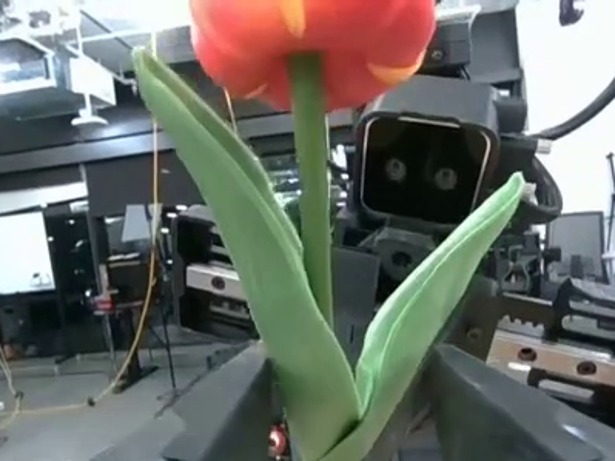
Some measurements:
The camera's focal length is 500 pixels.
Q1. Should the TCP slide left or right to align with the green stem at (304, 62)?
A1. Left, that's it.

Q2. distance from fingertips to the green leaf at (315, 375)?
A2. 13mm away.

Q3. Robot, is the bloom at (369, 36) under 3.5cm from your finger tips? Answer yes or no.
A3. no

